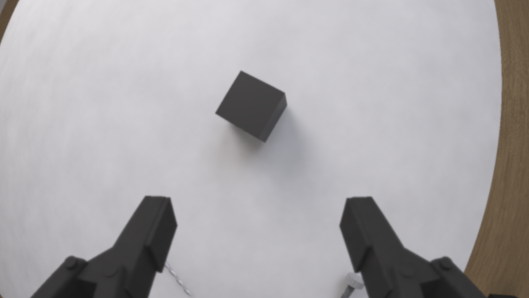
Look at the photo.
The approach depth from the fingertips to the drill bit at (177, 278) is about 67 mm.
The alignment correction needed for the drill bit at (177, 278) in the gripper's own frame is 84 mm left and 148 mm down.
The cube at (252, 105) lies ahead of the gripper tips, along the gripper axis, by 105 mm.
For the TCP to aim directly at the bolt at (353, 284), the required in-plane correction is 78 mm right and 119 mm down.
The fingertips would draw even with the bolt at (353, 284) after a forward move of 38 mm.
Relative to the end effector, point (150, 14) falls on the left.
